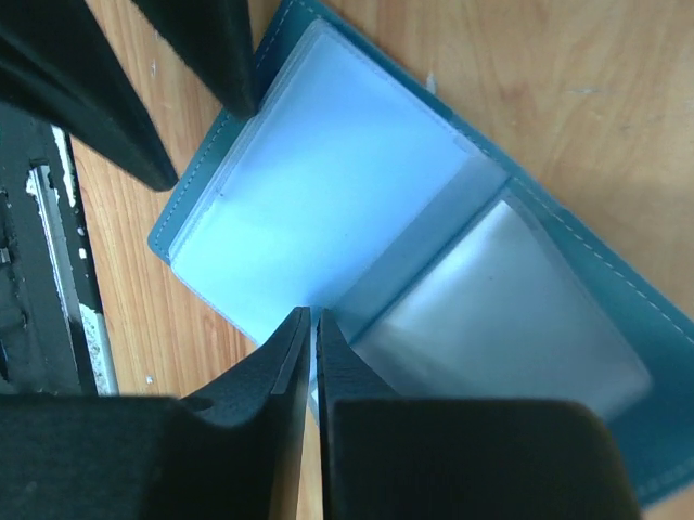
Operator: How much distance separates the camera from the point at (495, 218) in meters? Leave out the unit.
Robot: 0.13
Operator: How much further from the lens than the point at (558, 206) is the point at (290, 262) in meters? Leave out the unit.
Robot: 0.02
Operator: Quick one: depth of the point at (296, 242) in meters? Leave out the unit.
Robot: 0.15
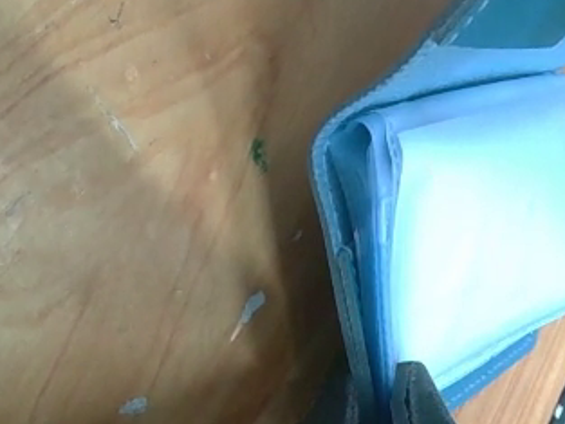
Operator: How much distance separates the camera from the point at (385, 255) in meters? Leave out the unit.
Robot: 0.12
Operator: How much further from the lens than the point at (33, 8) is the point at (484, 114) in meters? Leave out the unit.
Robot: 0.04
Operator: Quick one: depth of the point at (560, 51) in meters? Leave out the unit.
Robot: 0.15
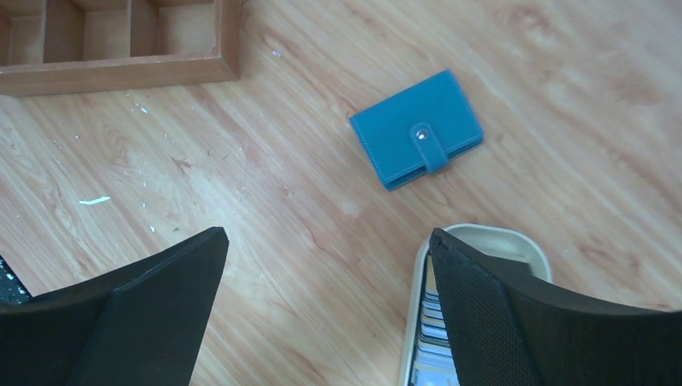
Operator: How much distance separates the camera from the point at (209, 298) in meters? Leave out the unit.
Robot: 0.13
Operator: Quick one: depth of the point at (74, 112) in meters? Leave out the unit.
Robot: 0.37
